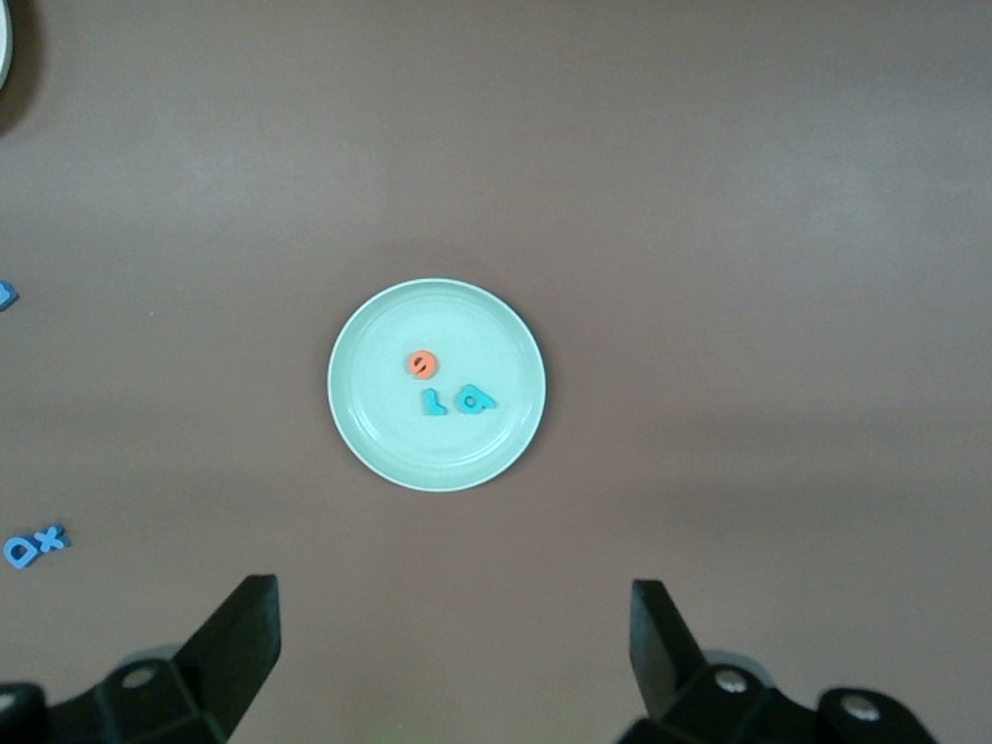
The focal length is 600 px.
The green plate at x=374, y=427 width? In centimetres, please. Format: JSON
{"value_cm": 19.9}
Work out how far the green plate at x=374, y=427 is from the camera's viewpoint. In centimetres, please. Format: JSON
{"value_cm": 57.0}
